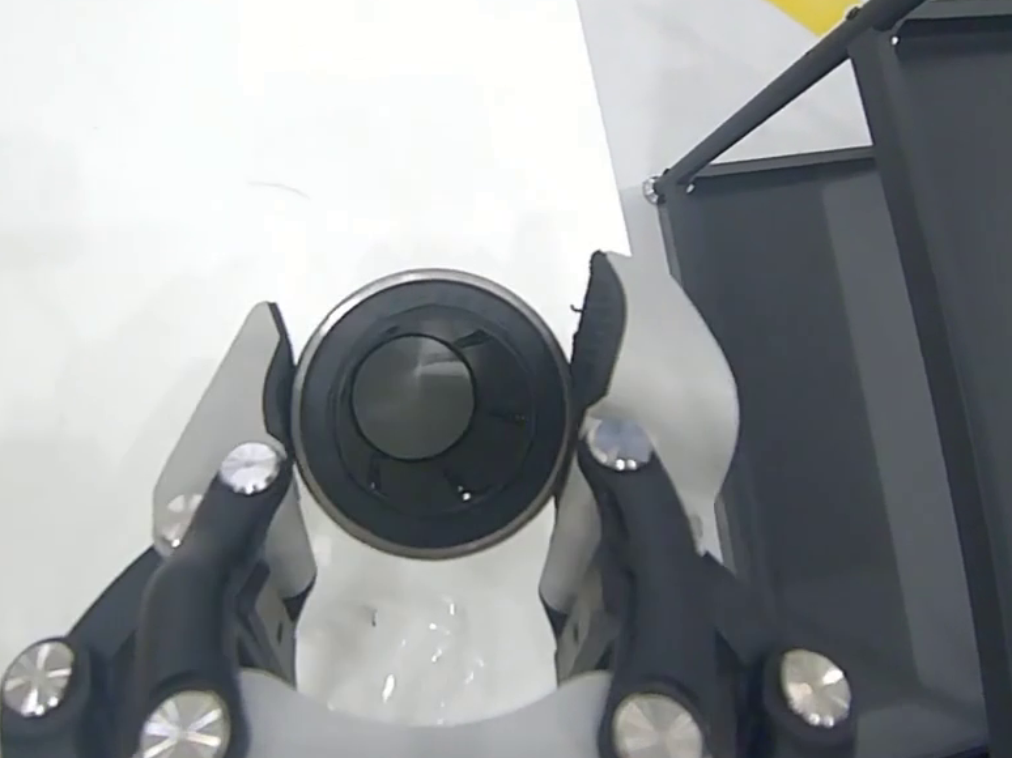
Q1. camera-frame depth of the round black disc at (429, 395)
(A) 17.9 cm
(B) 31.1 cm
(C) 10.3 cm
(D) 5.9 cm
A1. C

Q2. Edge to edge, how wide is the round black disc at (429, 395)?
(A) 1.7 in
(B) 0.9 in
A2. A

